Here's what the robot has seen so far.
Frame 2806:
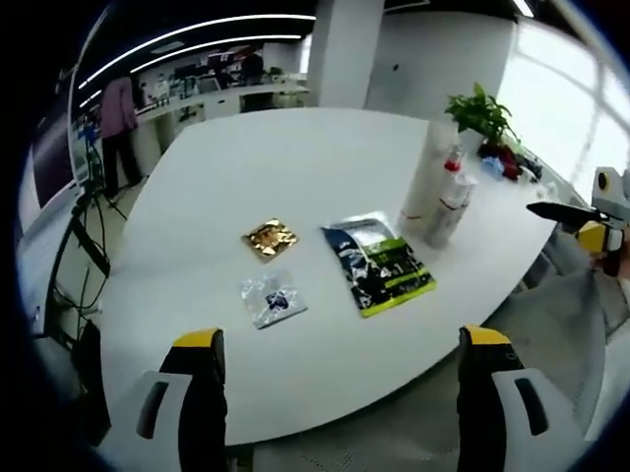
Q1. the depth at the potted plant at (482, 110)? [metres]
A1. Approx. 0.666 m.

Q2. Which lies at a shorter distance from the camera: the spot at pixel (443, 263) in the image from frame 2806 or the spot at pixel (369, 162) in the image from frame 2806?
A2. The spot at pixel (443, 263) in the image from frame 2806.

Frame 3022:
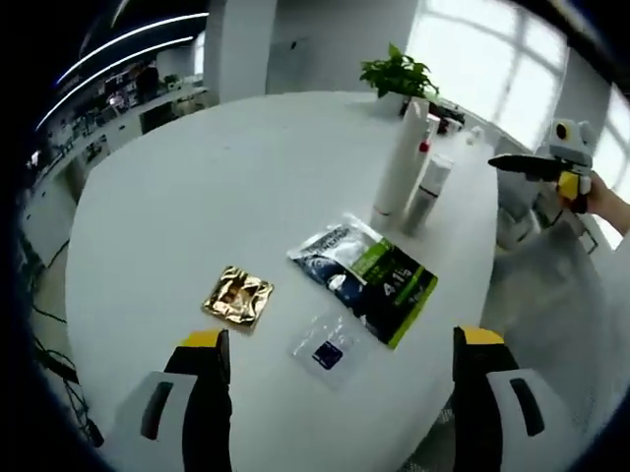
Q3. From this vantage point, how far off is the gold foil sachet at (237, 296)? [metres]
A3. Approx. 0.199 m.

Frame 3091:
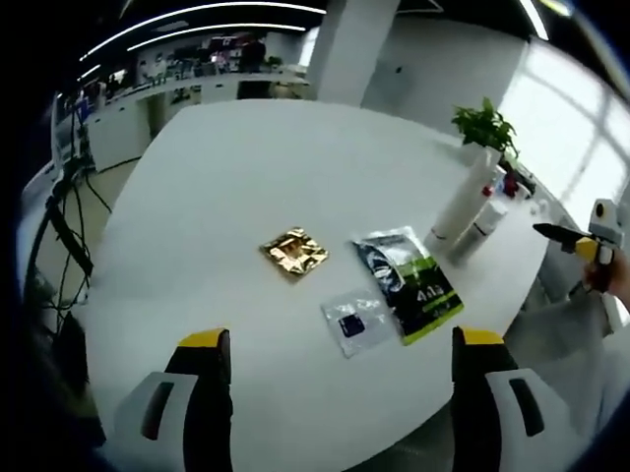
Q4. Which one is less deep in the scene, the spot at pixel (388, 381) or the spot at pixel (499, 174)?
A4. The spot at pixel (388, 381).

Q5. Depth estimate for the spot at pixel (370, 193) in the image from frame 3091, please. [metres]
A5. Approx. 0.376 m.

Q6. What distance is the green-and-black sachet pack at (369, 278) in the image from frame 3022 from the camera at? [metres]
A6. Approx. 0.237 m.

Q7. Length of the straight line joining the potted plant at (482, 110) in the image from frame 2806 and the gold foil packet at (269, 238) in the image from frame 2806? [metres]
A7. Approx. 1.101 m.

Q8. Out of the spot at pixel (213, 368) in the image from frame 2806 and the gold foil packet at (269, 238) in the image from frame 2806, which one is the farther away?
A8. The gold foil packet at (269, 238) in the image from frame 2806.

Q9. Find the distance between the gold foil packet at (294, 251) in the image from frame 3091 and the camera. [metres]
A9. Approx. 0.250 m.

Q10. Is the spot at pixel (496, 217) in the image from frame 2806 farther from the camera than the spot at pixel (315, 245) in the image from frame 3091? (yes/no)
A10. Yes.

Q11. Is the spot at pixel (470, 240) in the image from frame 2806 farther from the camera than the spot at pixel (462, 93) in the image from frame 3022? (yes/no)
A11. No.

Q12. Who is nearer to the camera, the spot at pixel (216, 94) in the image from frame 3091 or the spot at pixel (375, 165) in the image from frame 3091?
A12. The spot at pixel (375, 165) in the image from frame 3091.

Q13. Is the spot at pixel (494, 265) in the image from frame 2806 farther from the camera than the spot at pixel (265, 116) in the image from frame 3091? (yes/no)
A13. No.

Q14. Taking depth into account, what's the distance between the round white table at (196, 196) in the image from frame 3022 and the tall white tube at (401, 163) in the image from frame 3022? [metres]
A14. Approx. 0.314 m.

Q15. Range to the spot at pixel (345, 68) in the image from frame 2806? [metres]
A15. Approx. 2.028 m.

